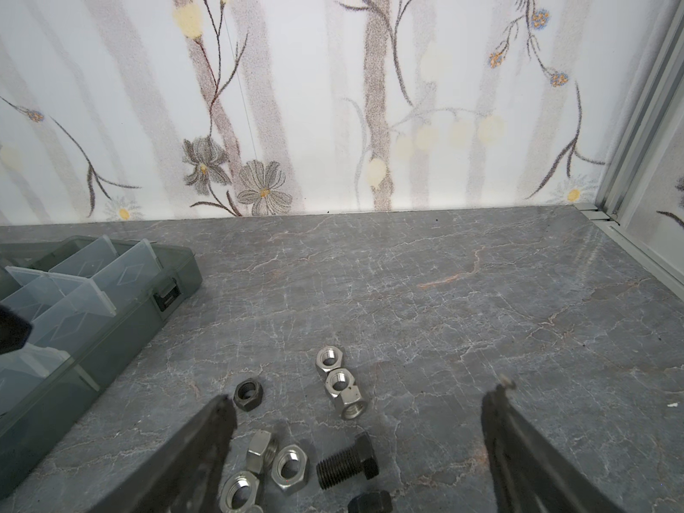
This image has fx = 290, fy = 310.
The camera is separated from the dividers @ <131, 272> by 13.6in.
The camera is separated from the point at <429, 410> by 9.3in.
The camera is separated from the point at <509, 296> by 12.7in.
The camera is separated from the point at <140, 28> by 15.9in.
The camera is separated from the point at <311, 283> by 14.8in.
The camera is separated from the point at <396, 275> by 14.5in.
